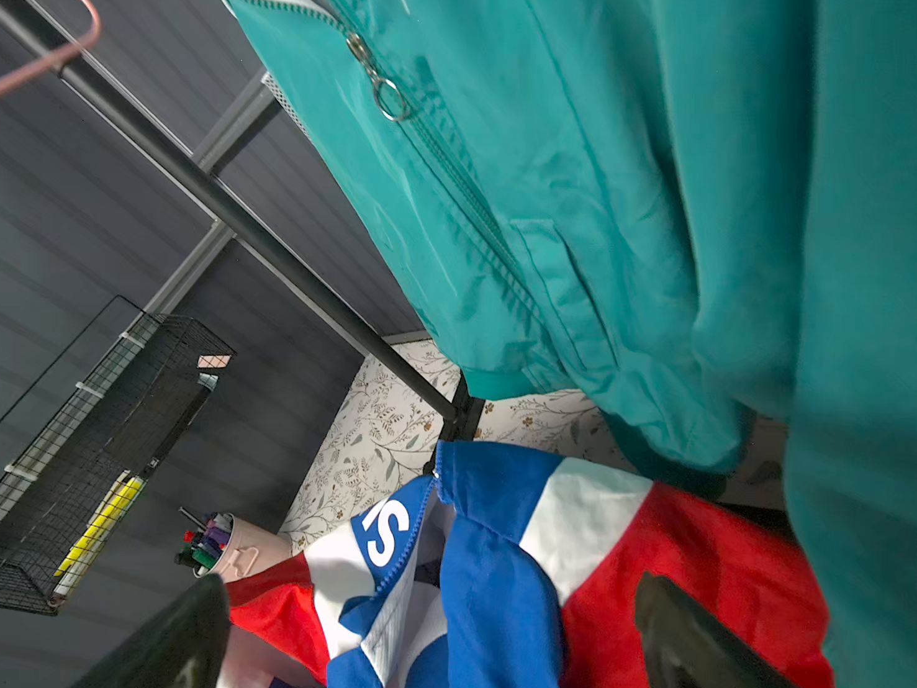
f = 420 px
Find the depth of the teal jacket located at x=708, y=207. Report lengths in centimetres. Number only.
10.1
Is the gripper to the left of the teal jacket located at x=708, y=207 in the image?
Yes.
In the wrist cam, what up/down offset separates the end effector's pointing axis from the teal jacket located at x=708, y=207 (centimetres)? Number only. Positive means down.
-7.4
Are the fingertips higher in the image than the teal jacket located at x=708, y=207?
No.
